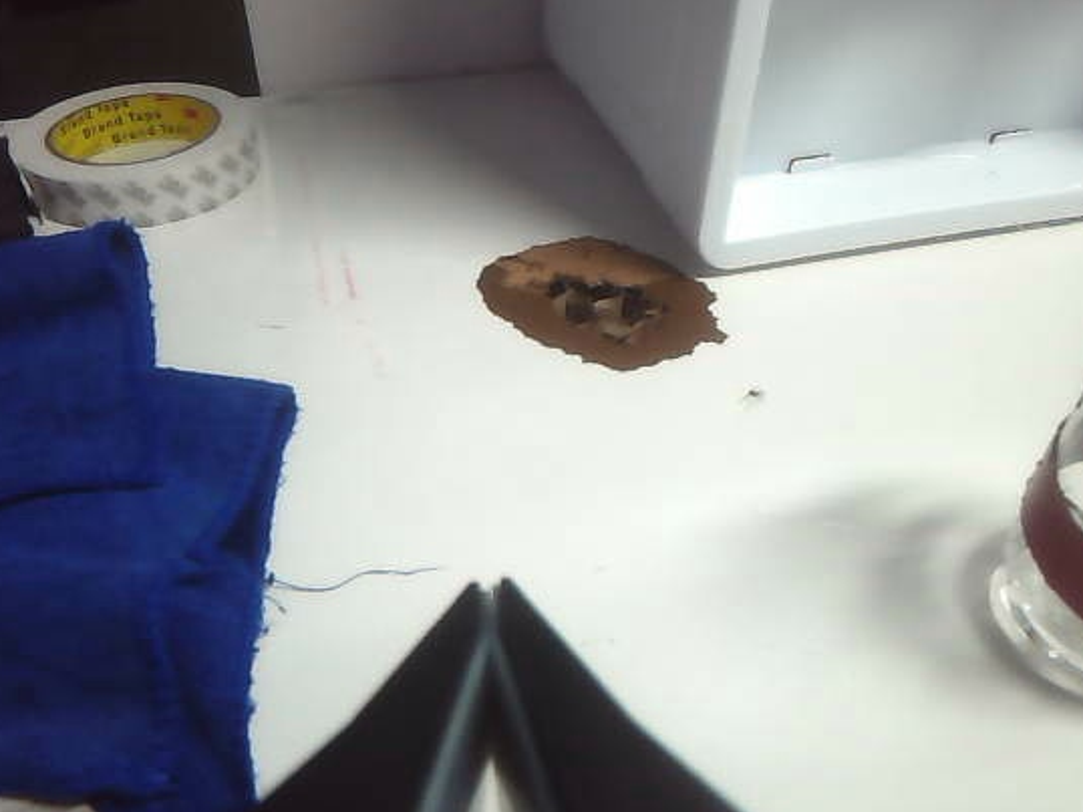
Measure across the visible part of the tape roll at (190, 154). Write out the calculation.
Real span ≈ 11.0 cm
Opposite edges: (26, 178), (255, 132)
Span in the image = √((255 − 26)² + (178 − 132)²) = 234 px
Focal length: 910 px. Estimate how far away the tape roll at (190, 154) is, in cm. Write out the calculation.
Distance from the camera = focal length × real span / span in the image = 910 × 11.0 / 234 = 42.8 cm
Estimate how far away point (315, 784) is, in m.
0.07
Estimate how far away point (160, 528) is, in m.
0.28
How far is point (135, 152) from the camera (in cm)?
49.6
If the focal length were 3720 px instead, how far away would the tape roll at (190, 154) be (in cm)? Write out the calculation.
Distance from the camera = focal length × real span / span in the image = 3720 × 11.0 / 234 = 174.9 cm
